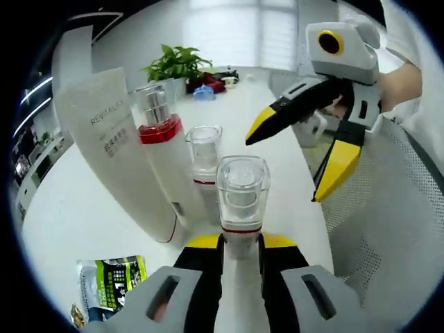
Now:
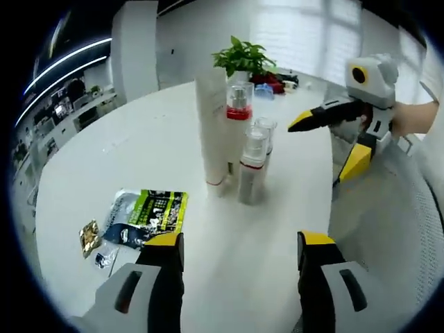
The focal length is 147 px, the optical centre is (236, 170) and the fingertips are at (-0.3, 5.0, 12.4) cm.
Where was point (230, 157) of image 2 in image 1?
[172, 194]
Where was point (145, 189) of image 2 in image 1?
[98, 259]
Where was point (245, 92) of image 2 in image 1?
[162, 95]
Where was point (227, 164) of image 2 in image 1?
[171, 205]
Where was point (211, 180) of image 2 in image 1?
[159, 238]
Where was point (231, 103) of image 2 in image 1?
[144, 119]
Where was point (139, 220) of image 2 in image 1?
[108, 302]
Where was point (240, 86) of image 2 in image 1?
[152, 88]
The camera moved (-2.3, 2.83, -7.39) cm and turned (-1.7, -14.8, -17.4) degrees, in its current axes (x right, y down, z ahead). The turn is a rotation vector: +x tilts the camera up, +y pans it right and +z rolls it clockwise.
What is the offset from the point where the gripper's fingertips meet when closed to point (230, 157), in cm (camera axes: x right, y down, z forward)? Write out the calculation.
Match in image 1: (172, 194)
Lens distortion: too large to triangulate
Depth ≈ 22.7 cm
Right of the camera = (x - centre x) * depth / focal length = (230 - 236) * 22.7 / 147 = -0.9 cm
Down from the camera = (y - centre y) * depth / focal length = (157 - 170) * 22.7 / 147 = -2.0 cm
Offset = (right, down, depth) - fingertips = (-0.9, -2.0, 22.7) - (-0.3, 5.0, 12.4) = (-0.6, -7.0, 10.3) cm
If I closed now, would that point be between the fingertips? no
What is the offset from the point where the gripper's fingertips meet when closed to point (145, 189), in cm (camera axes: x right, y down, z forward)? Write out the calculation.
Match in image 1: (98, 259)
Lens distortion: too large to triangulate
Depth ≈ 23.8 cm
Right of the camera ≈ -17.3 cm
Down from the camera ≈ 3.4 cm
Offset = (right, down, depth) - fingertips = (-17.3, 3.4, 23.8) - (-0.3, 5.0, 12.4) = (-17.0, -1.6, 11.4) cm
If I closed now, would that point be between the fingertips? no
